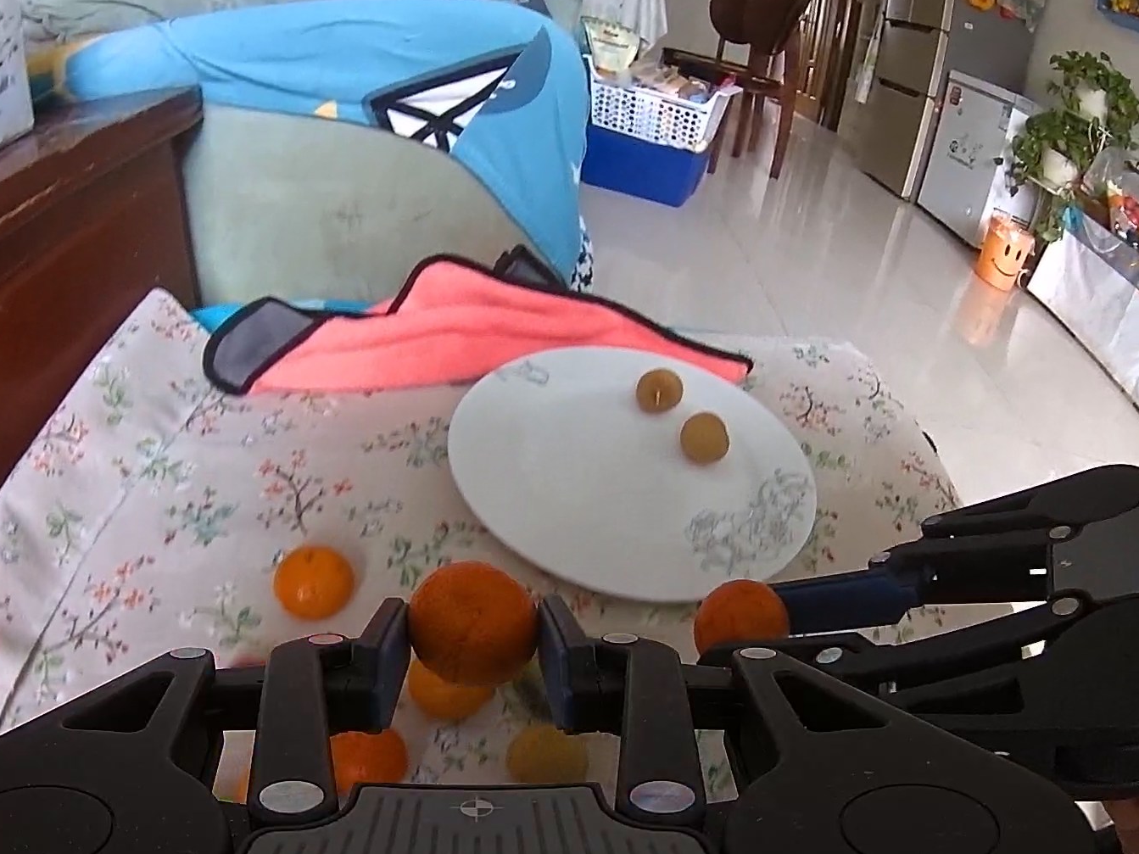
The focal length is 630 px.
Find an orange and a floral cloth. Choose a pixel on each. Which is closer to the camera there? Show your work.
Orange: at (470, 617), depth ≈ 13.7 cm
Floral cloth: at (140, 530), depth ≈ 29.1 cm
Comparison: 13.7 < 29.1
Answer: orange
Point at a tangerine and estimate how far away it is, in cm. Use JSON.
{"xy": [361, 759], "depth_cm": 19.5}
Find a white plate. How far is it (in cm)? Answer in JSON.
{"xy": [578, 480], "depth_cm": 33.0}
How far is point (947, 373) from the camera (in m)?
1.167
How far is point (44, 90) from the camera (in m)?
0.378
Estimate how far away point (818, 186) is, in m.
2.247
